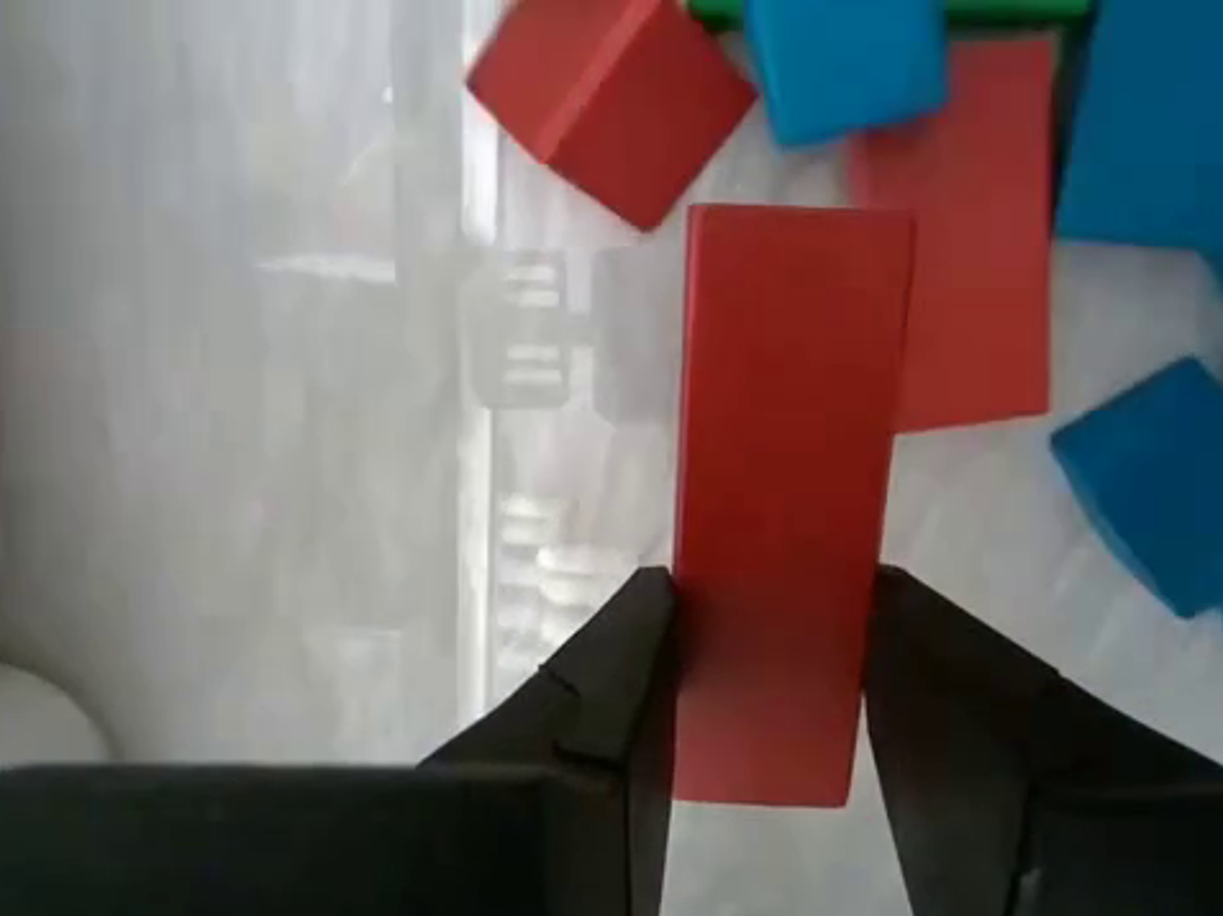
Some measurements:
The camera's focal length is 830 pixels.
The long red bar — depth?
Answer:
Approximately 9.4 cm
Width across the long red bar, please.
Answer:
Approximately 2.3 cm
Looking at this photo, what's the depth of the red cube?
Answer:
Approximately 12.7 cm
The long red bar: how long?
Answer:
Approximately 7.2 cm
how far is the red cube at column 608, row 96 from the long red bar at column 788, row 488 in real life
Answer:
Approximately 7.2 cm
